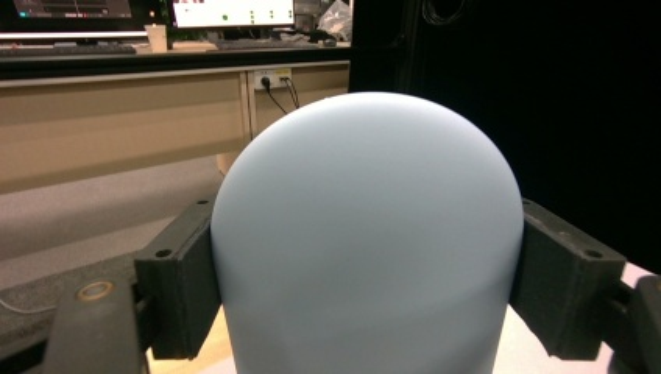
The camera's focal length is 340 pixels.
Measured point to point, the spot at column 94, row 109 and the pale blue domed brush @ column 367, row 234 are 145 cm apart.
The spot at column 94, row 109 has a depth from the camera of 120 cm.
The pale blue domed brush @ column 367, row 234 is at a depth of 7 cm.
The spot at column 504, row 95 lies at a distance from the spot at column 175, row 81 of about 117 cm.
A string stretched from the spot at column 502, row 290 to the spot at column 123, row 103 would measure 146 cm.
